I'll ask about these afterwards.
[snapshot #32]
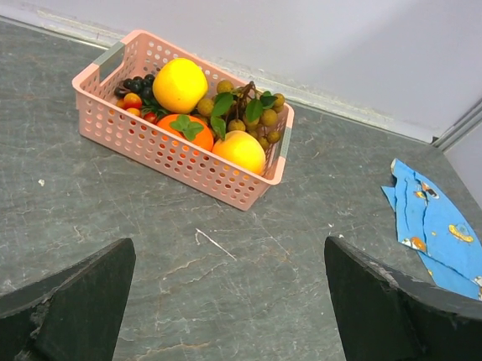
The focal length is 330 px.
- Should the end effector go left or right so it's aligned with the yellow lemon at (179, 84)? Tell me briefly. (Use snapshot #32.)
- Easy: left.
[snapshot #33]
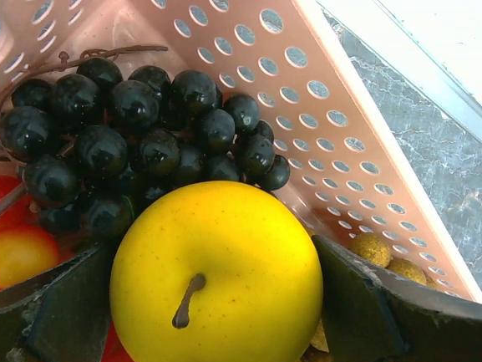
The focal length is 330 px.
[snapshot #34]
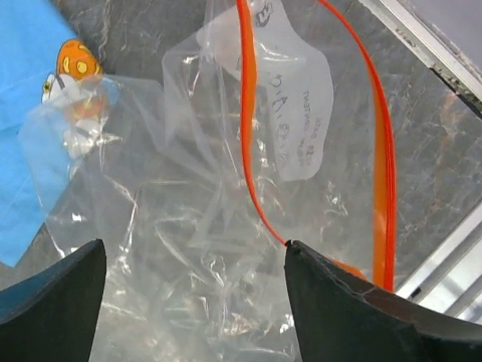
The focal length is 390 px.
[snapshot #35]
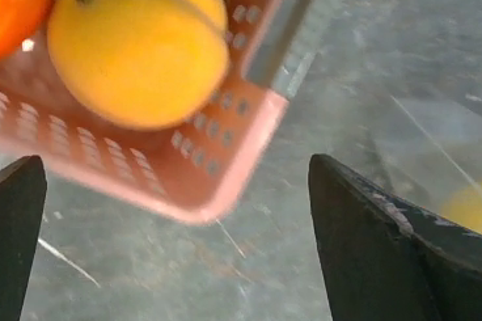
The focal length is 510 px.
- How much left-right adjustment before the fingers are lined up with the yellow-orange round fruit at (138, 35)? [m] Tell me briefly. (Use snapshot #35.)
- My estimate is 0.014 meters to the left.
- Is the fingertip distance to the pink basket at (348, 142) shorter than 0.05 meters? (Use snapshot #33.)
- No.
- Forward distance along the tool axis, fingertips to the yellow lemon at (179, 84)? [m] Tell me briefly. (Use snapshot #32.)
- The yellow lemon at (179, 84): 0.355 meters.
